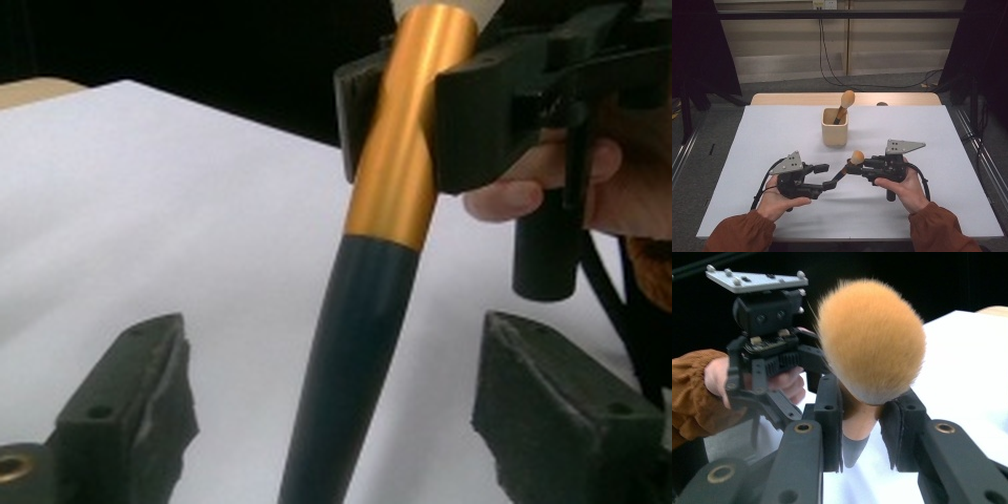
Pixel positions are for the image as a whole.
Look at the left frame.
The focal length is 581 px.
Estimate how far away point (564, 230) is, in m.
0.215
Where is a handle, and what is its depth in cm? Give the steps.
Location: (340, 387)
Edge pixels: (322, 315), (399, 335)
Size in pixels = √((399 − 322)² + (335 − 315)²) = 80 px
Physical size ≈ 1.6 cm
Depth = focal length × physical size ÷ size in pixels = 581 × 1.6 ÷ 80 = 11.6 cm
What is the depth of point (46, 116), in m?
0.477
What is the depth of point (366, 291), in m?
0.112
